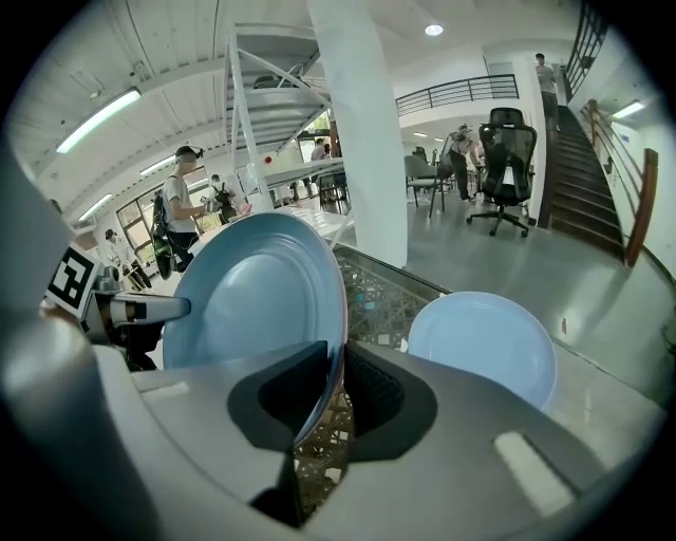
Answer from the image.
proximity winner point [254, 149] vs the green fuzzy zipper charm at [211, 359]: not in view
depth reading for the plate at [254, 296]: 16.2 cm
